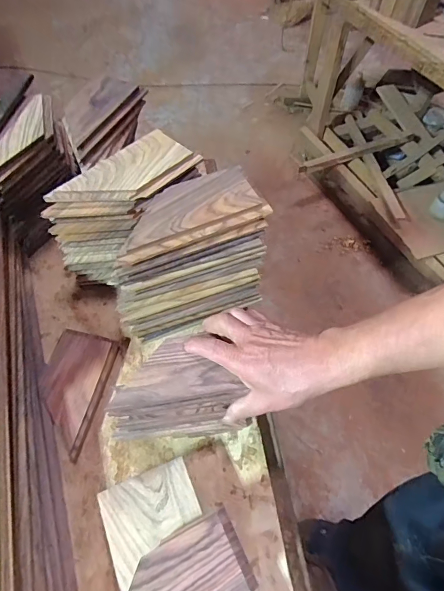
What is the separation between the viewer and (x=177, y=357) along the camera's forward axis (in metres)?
0.425

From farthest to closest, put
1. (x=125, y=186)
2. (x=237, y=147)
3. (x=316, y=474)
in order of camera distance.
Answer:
(x=237, y=147) > (x=316, y=474) > (x=125, y=186)

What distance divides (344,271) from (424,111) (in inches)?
47.09

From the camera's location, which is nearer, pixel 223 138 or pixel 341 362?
pixel 341 362

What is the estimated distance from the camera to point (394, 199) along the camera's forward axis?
1.462m

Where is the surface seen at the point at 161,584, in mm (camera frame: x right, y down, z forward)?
(-56, 264, 353)

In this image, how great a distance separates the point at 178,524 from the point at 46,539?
15.4cm

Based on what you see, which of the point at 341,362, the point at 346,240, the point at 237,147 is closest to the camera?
the point at 341,362

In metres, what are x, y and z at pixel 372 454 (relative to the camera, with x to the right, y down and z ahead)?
(0.471, 0.497, 1.206)

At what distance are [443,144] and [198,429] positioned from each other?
200.6cm

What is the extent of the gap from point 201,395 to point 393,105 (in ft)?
7.198

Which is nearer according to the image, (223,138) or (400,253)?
(400,253)

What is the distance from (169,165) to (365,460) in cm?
109.8

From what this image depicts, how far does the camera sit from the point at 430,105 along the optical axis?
207.9 centimetres

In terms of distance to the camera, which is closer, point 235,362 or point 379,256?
point 235,362

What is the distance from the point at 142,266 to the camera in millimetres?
456

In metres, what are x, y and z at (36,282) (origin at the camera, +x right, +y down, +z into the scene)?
(-0.300, -0.022, 0.625)

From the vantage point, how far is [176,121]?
78.64 inches

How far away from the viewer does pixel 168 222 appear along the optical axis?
0.463m

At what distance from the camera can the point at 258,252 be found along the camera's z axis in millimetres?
527

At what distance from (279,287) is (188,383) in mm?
1157

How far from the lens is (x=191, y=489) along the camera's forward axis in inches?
16.53

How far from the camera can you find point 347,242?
1.624 meters
